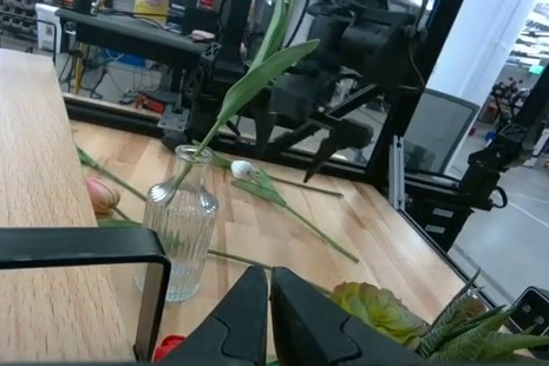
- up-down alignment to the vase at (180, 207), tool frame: down by 1.9 inches
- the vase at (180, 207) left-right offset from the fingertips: left by 2.3 inches
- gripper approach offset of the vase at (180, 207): 8.4 inches
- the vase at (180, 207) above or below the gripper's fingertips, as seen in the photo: above
